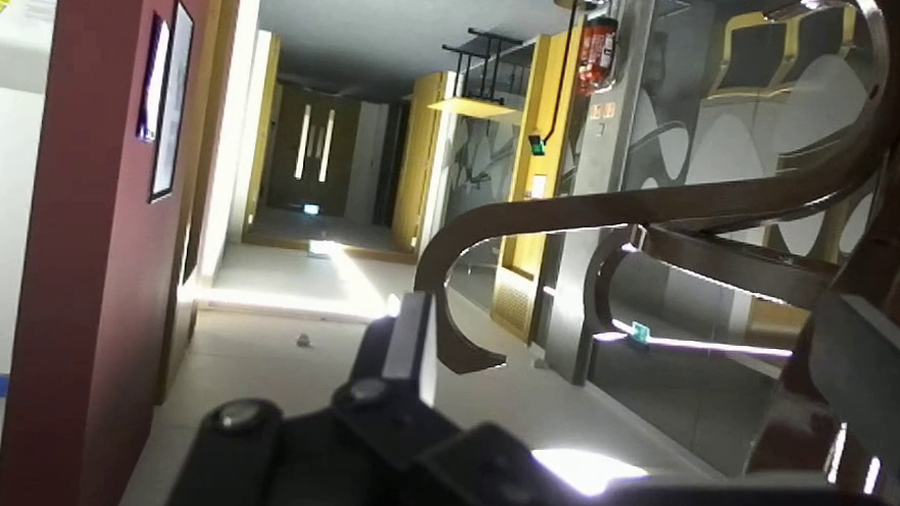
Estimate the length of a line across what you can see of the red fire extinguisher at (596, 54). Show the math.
True size ~ 59.3 cm
Edge pixels: (592, 92), (601, 16)
Apparent size = sqrt((601 - 592)**2 + (92 - 16)**2) = 77 px
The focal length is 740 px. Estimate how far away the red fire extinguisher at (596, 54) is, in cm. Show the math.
Distance = focal length * true size / apparent size = 740 * 59.3 / 77 = 569.9 cm
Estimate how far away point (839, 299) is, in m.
0.15
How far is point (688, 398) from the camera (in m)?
4.68
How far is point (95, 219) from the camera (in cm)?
182.0
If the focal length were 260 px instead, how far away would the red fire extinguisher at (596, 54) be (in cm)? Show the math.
Distance = focal length * true size / apparent size = 260 * 59.3 / 77 = 200.2 cm
